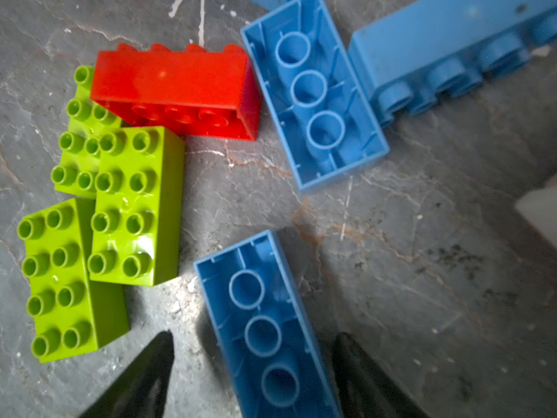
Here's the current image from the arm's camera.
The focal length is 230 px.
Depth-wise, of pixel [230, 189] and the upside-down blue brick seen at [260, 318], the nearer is the upside-down blue brick seen at [260, 318].
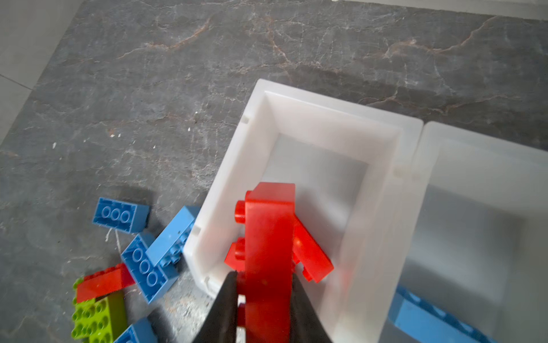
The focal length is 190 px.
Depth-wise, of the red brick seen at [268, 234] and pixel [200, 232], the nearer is the red brick seen at [268, 234].
